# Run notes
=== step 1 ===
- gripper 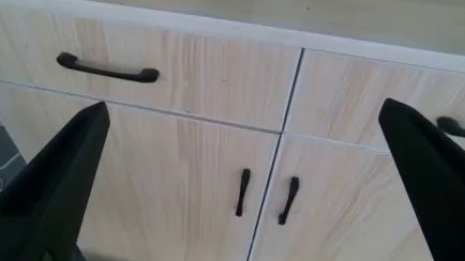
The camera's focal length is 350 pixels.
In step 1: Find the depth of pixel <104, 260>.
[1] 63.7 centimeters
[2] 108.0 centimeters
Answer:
[2] 108.0 centimeters
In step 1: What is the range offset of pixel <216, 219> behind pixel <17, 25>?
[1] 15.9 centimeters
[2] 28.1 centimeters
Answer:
[2] 28.1 centimeters
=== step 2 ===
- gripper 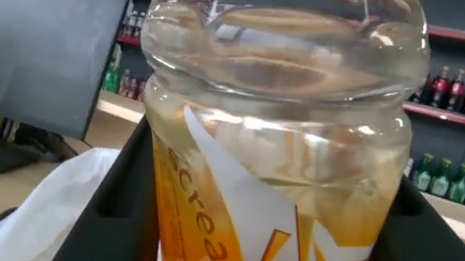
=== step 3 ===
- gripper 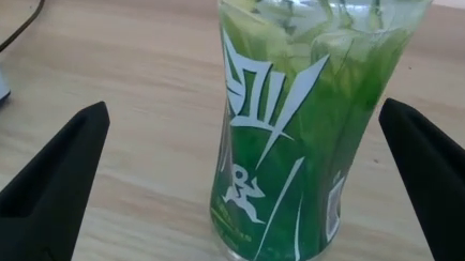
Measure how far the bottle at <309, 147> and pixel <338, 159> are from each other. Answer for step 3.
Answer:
2.0 centimeters
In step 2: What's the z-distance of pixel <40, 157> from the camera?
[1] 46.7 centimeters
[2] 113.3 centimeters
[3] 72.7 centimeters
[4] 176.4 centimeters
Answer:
[3] 72.7 centimeters
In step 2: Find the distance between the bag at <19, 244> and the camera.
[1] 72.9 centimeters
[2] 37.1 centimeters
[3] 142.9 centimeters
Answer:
[2] 37.1 centimeters
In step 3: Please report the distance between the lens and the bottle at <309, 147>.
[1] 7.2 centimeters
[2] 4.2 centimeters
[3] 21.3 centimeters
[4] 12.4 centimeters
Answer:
[4] 12.4 centimeters
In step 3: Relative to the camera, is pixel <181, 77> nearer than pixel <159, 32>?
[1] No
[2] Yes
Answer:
[2] Yes
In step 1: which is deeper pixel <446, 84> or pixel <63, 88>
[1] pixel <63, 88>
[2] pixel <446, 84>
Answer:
[1] pixel <63, 88>
